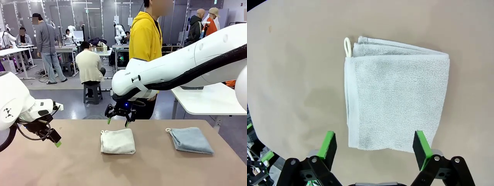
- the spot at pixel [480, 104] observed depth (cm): 20
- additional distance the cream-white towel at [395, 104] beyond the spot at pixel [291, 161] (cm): 15
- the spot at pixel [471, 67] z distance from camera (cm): 19
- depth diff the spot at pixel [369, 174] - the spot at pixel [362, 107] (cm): 8
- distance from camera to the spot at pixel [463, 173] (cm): 7
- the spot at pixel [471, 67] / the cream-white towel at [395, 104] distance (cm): 15
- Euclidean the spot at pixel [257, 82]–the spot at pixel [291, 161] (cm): 46
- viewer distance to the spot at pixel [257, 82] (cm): 38
